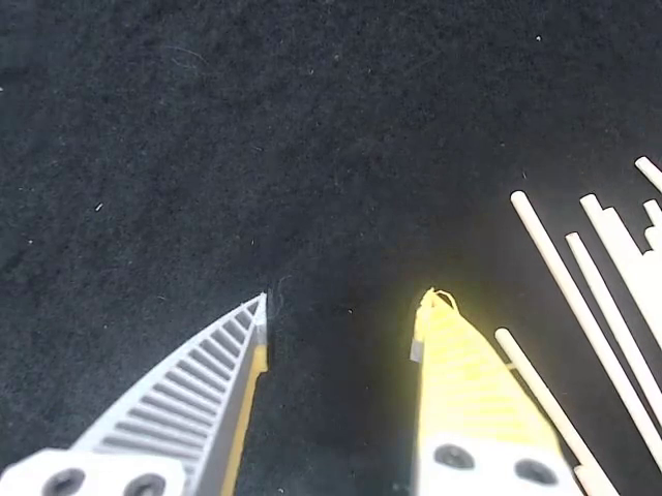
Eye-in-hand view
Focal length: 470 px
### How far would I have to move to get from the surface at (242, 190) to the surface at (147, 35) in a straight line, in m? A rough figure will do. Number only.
0.07

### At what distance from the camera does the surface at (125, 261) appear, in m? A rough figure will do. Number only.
0.17

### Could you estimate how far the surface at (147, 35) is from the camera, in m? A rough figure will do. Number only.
0.18

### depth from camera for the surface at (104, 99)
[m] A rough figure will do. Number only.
0.17

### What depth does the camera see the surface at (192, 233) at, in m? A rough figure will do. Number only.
0.17

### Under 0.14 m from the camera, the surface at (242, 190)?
no

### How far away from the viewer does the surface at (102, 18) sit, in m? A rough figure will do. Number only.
0.18

